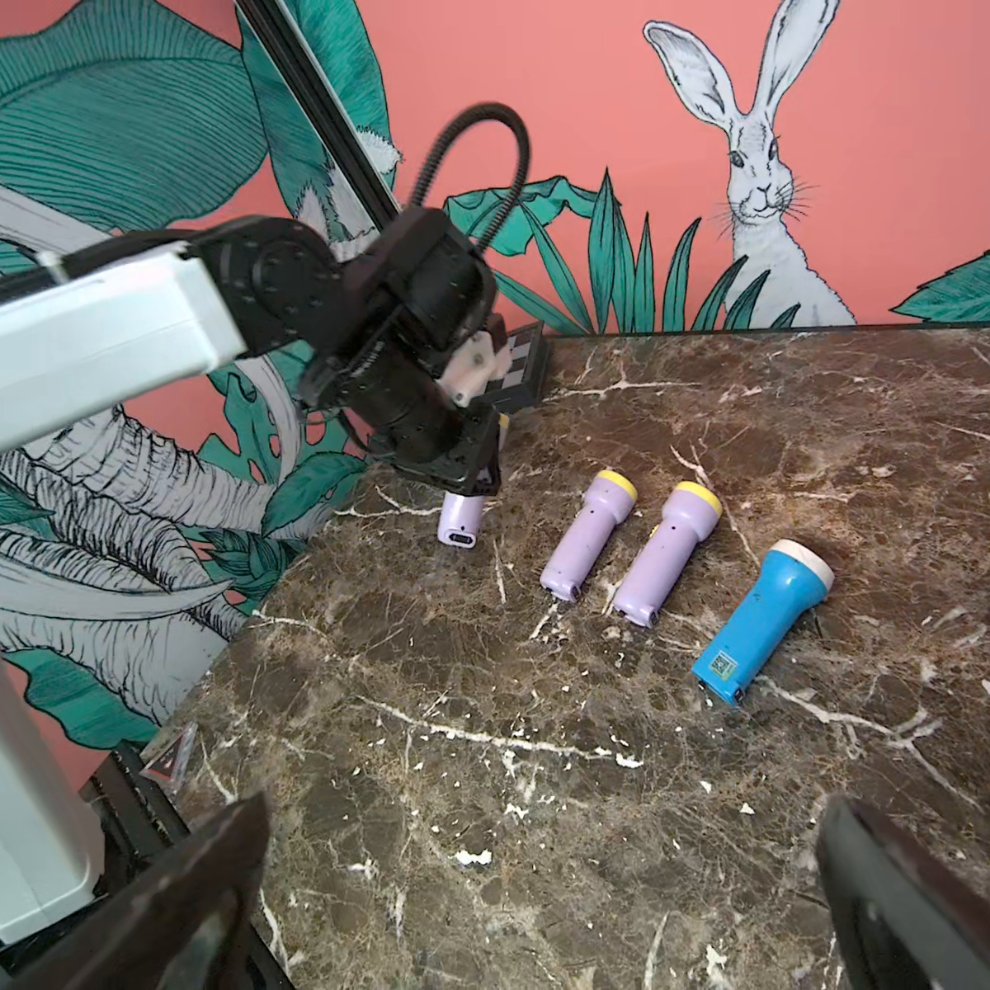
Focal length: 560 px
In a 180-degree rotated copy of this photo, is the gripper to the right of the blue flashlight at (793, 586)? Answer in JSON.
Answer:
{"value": "yes"}
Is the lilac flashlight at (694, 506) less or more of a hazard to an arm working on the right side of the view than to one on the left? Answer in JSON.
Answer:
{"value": "more"}
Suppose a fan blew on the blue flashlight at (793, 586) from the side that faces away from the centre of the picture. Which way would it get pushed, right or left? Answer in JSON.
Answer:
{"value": "left"}
